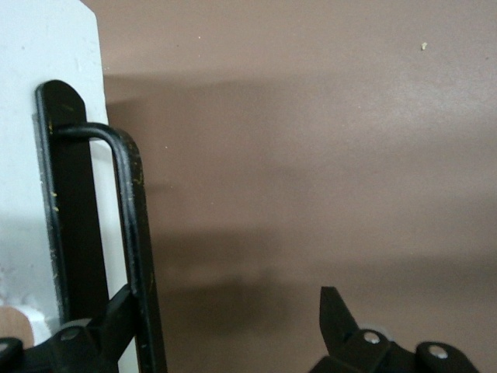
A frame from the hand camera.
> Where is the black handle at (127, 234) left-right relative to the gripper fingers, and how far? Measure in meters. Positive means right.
-0.045
